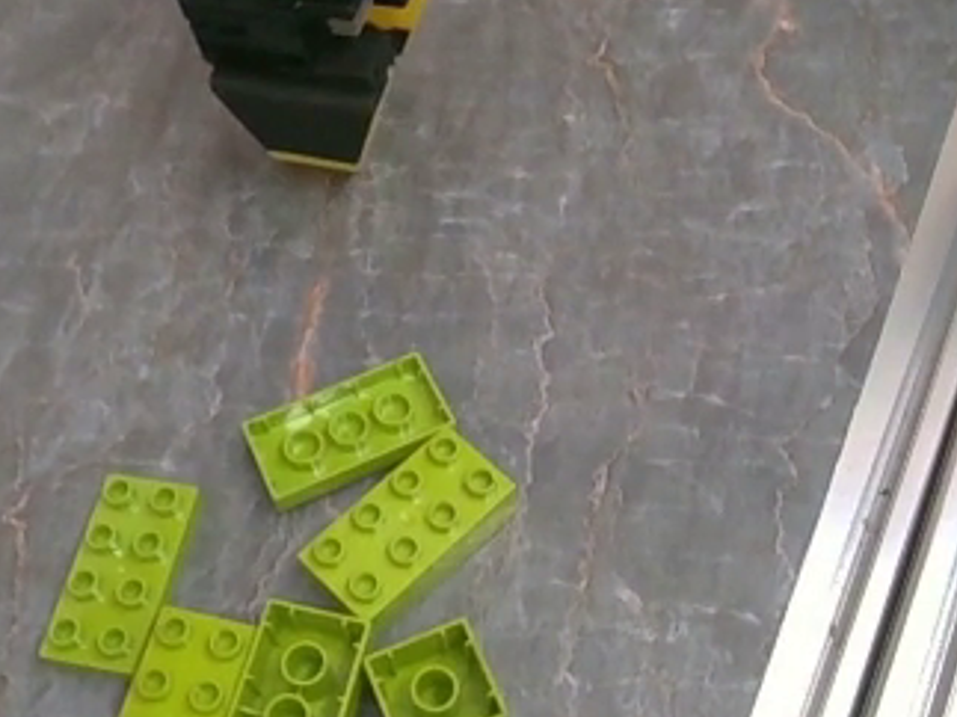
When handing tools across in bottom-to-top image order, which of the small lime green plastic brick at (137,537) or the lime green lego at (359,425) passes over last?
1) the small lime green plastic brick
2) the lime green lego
2) the lime green lego
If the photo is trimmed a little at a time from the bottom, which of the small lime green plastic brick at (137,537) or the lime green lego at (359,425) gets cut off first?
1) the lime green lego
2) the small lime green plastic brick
2) the small lime green plastic brick
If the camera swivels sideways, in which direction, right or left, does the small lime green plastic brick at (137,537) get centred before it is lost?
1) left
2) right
1) left
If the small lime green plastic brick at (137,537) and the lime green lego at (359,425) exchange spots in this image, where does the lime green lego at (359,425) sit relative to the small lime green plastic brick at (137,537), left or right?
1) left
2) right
1) left
